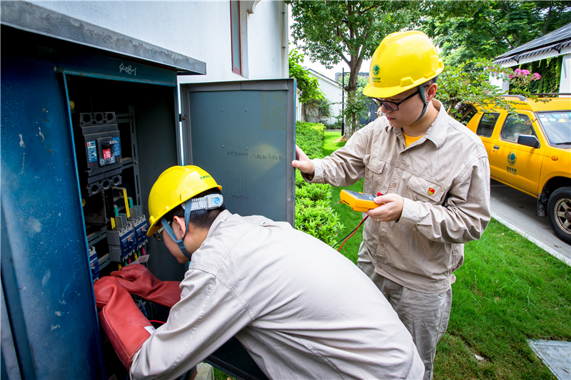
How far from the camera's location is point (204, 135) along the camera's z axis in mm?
2436

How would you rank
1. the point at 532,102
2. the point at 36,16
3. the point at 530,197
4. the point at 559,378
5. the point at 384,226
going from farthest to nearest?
1. the point at 530,197
2. the point at 532,102
3. the point at 559,378
4. the point at 384,226
5. the point at 36,16

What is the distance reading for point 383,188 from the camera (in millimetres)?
2281

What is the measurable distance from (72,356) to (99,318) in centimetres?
27

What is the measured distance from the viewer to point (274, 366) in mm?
1538

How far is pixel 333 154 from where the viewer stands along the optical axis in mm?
2574

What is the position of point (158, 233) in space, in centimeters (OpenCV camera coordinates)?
(-78, 27, 204)

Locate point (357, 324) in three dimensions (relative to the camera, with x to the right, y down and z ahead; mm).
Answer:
(309, 577, 1426)

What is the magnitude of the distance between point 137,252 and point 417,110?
219 cm

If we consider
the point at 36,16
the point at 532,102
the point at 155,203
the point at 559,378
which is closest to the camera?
the point at 36,16

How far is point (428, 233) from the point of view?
6.12ft

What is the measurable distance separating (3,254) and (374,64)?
6.78 feet

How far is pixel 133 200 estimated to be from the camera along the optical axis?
97.1 inches

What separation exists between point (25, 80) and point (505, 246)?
5827 mm

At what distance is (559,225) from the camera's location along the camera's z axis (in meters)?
5.30

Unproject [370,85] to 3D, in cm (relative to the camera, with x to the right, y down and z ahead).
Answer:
(56, -69, 217)

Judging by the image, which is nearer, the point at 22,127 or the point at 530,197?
the point at 22,127

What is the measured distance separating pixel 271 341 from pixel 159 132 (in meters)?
1.66

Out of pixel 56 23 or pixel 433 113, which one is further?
pixel 433 113

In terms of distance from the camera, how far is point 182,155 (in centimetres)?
251

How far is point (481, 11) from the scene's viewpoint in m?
19.6

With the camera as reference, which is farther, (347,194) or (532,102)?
(532,102)

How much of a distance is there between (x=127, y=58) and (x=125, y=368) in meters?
1.84
